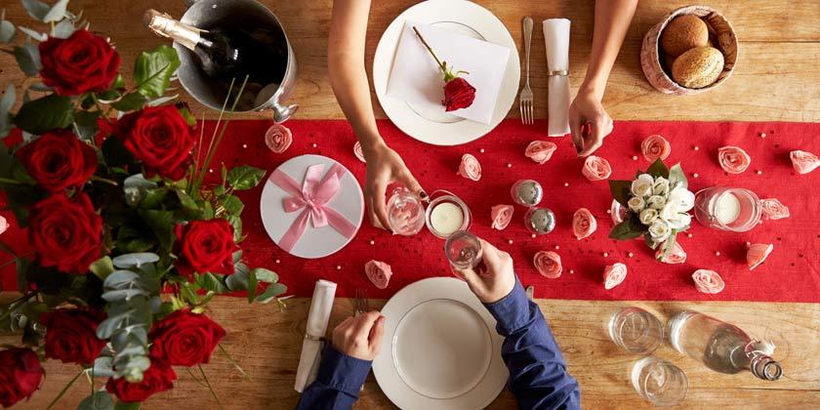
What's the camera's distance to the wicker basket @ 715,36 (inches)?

It's 45 inches away.

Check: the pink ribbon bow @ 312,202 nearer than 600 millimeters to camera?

nope

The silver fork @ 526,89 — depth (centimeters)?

Close to 118 centimeters.

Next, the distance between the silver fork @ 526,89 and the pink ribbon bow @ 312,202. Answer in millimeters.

I'd say 438 millimeters.

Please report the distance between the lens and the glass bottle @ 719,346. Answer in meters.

Looks like 1.14 meters.

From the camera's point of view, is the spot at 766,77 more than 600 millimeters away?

yep

